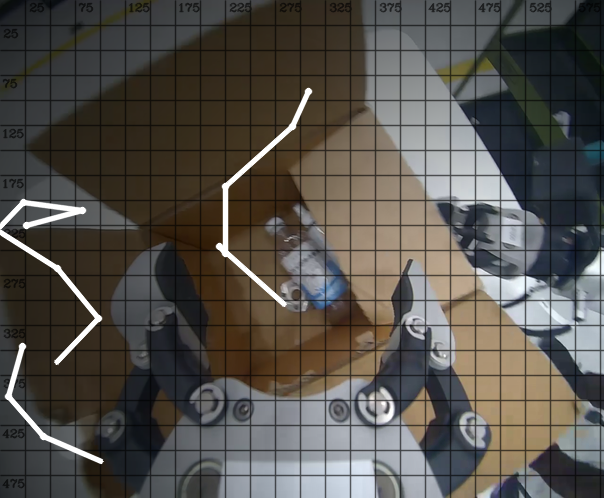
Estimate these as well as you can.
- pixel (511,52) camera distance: 24.3 inches
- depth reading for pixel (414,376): 2.6 inches
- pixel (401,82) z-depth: 17.1 inches
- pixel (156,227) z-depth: 10.7 inches
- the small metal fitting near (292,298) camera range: 14.7 inches
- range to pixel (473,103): 36.8 inches
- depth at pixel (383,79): 17.2 inches
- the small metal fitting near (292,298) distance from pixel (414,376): 12.3 inches
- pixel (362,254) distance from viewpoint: 10.0 inches
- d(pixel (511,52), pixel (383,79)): 23.9 inches
